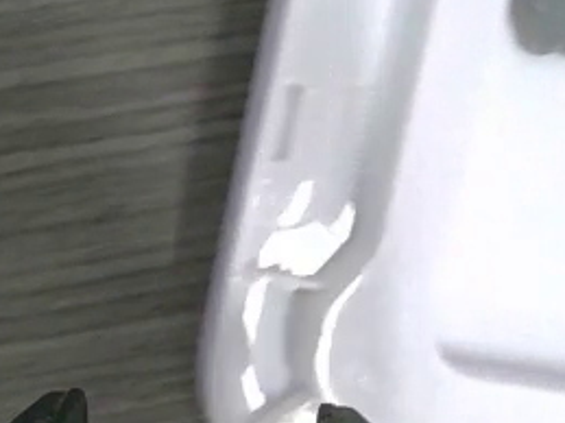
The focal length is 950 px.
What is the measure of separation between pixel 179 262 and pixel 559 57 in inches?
3.22

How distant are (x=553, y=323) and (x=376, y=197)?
48 millimetres

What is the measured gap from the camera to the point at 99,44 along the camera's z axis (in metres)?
0.17

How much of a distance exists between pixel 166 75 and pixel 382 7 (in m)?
0.04

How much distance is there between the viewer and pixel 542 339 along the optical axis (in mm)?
190

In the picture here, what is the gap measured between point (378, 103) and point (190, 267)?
44mm

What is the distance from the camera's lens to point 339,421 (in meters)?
0.13

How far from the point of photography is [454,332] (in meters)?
0.18

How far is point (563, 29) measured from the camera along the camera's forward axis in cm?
18.6

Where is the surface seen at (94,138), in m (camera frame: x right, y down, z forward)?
(-0.033, -0.013, 0.166)

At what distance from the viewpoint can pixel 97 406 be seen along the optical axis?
17.0 centimetres

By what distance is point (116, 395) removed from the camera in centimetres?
17.1

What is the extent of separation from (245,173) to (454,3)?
1.93 inches

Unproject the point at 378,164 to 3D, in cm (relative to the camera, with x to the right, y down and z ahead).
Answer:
(1.7, -0.8, 17.2)

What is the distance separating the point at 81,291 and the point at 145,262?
0.01 m

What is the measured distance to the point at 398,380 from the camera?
0.18 meters

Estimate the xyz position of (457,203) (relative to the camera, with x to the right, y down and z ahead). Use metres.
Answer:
(0.032, -0.001, 0.181)

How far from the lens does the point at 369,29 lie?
0.17 meters
